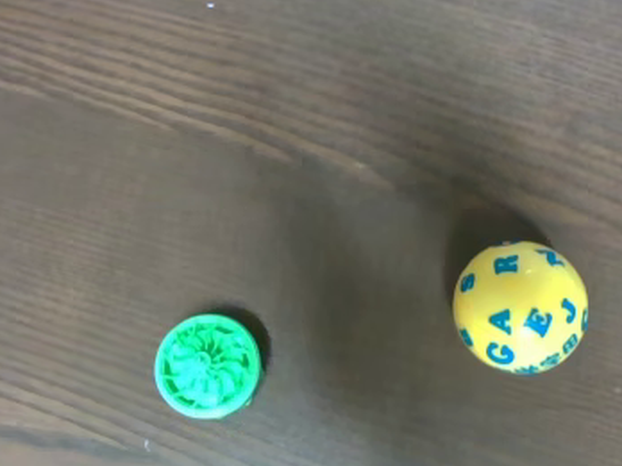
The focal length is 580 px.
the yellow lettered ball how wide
About 6.2cm across.
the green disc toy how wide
About 5.2cm across.
